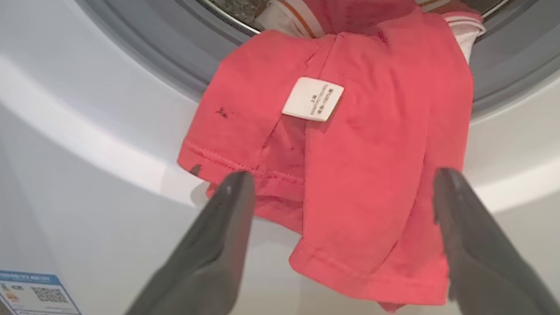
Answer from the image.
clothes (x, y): (x=379, y=123)
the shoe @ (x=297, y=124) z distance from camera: Shoe not found.
